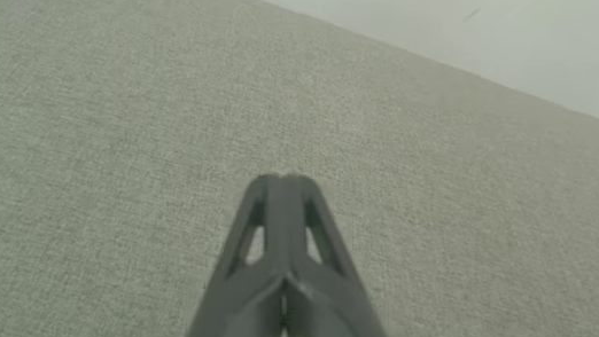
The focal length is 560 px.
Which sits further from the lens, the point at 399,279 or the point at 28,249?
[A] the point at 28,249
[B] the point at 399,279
B
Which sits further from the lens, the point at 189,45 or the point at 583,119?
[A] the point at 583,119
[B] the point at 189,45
A
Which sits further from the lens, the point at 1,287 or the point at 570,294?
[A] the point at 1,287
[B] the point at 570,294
B
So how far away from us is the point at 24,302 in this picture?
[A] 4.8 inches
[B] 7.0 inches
B
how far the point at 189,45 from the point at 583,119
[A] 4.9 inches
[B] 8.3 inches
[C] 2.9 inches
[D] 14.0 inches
D
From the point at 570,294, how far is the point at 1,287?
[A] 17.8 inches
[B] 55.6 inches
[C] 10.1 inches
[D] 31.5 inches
C
